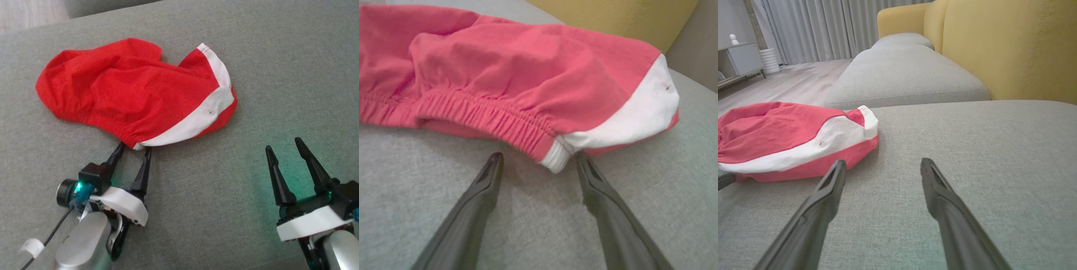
Straight-line distance, the yellow backrest near x=1033, y=49 to the garment near x=791, y=141?
(a) 9.4cm
(b) 31.5cm
(c) 57.8cm
(d) 17.2cm
(c)
Nearer to camera: the garment near x=791, y=141, or the yellow backrest near x=1033, y=49?
(a) the yellow backrest
(b) the garment
(b)
Give me the depth of the point at x=794, y=69.
(a) 86.2cm
(b) 566.0cm
(c) 161.4cm
(d) 302.2cm
(d)
the depth at the point at x=820, y=92?
(a) 181.1cm
(b) 1161.5cm
(c) 336.4cm
(d) 625.1cm
(a)
I'd like the distance from the camera to the point at x=912, y=80.
(a) 35.0cm
(b) 10.8cm
(c) 63.0cm
(d) 19.5cm
(c)
closer to camera: the point at x=812, y=154 or the point at x=916, y=126?
(a) the point at x=812, y=154
(b) the point at x=916, y=126
(a)
Checking: how far is the point at x=1063, y=141 from my camera right now?
(a) 47.5cm
(b) 87.0cm
(c) 25.9cm
(c)
Check whether the distance from the camera to the point at x=889, y=120 is below 19cm.
(a) Yes
(b) No
(b)
